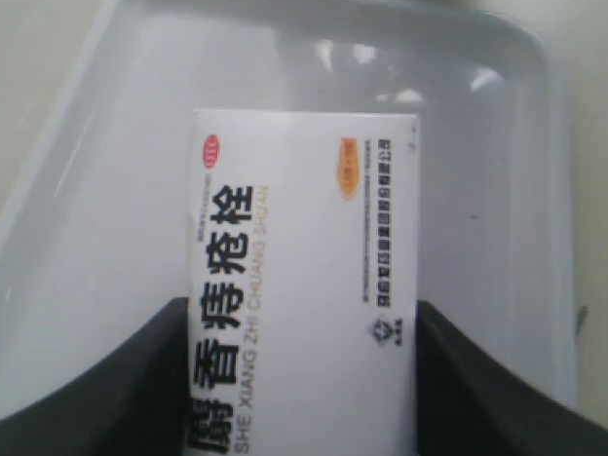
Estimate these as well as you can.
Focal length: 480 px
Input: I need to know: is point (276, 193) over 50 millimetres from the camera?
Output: Yes
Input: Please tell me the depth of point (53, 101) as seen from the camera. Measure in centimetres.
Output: Depth: 19.3 centimetres.
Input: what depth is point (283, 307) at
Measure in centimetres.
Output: That's 10.2 centimetres.
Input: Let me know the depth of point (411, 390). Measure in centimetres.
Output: Somewhere near 10.1 centimetres.
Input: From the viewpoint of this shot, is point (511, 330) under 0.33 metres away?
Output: Yes
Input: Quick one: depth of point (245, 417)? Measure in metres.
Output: It's roughly 0.069 metres from the lens.
